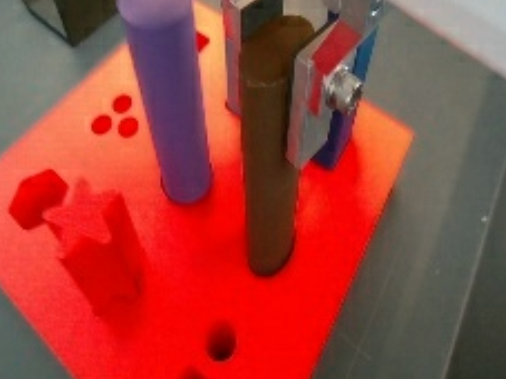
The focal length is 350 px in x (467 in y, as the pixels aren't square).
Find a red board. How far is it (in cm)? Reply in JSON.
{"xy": [201, 326], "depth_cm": 19.0}
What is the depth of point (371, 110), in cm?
26.4
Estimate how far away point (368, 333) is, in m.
0.237
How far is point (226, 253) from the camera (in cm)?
21.0
